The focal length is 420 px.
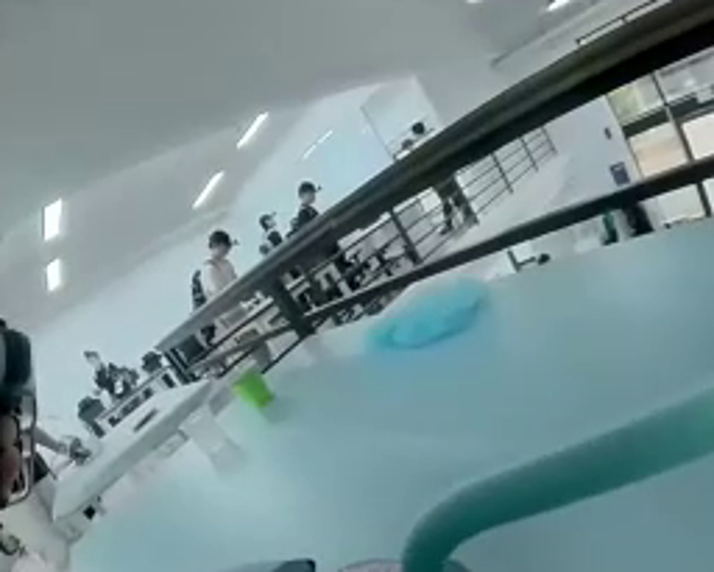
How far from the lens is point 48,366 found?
5.979 m

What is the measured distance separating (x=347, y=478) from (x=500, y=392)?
7.77 inches

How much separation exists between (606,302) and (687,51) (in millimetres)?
411

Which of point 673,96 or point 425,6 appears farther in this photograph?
point 673,96

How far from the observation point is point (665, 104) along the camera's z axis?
6387 millimetres

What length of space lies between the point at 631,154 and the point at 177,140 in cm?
751.8

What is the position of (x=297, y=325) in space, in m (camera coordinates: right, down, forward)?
(-0.213, 0.136, 1.481)

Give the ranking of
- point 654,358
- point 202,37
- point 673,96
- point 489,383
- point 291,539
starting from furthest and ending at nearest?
point 673,96
point 202,37
point 489,383
point 291,539
point 654,358

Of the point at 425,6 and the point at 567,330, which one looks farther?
the point at 425,6

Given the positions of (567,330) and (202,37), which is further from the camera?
(202,37)

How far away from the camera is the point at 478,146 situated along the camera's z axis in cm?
77.0

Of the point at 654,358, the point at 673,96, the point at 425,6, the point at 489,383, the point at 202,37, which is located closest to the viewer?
the point at 654,358

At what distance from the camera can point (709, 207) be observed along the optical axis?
649.1cm

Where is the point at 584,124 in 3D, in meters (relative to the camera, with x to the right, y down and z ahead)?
(4.088, -3.063, 7.104)

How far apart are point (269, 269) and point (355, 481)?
41.22 inches

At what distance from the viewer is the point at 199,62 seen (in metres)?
3.431

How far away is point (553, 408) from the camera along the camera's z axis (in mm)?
353

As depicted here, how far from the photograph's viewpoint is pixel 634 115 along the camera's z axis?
6734 millimetres

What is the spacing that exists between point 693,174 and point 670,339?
1.363ft

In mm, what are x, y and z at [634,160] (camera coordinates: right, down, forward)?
(5058, -2466, 6974)

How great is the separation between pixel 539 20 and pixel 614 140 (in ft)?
8.144

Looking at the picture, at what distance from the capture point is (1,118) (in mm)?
2380

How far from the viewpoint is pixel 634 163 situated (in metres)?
6.971
